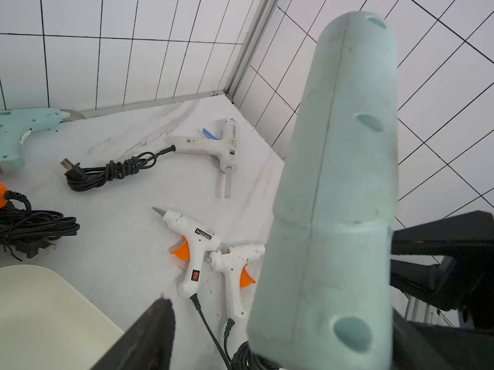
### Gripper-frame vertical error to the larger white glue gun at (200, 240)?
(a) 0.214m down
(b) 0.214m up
(a) 0.214m down

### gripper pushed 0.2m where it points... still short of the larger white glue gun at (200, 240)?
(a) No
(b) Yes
(b) Yes

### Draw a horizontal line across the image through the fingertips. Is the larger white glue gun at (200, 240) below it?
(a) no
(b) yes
(a) no

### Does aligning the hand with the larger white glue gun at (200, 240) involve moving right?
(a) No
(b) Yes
(a) No

